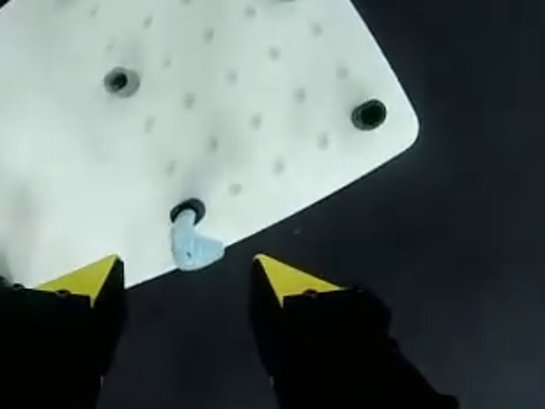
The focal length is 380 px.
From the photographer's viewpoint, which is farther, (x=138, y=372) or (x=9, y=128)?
(x=138, y=372)

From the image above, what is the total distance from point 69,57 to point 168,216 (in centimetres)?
8.6

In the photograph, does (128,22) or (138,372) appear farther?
(138,372)

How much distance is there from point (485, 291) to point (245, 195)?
12.8 cm

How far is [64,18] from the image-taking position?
13.9 cm

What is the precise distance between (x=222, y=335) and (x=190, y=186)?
0.07m

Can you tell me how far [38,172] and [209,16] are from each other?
0.354ft

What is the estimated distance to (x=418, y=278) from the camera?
0.16 m

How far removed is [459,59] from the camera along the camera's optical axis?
0.14 meters

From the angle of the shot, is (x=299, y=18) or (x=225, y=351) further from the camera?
(x=225, y=351)

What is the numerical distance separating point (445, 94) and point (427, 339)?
0.370ft

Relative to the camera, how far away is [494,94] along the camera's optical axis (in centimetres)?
14.5

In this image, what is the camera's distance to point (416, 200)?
154 mm

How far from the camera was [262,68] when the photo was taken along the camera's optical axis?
142 mm

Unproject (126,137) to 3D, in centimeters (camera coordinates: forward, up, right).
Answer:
(14.7, 2.7, -6.1)

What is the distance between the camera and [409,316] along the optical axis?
0.535 ft

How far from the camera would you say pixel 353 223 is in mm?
156

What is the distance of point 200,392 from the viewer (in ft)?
0.57

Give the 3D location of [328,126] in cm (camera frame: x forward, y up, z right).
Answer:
(14.5, 3.0, 2.2)

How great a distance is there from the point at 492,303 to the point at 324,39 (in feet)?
0.49

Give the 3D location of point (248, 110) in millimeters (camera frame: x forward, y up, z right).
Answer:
(145, 37, -9)
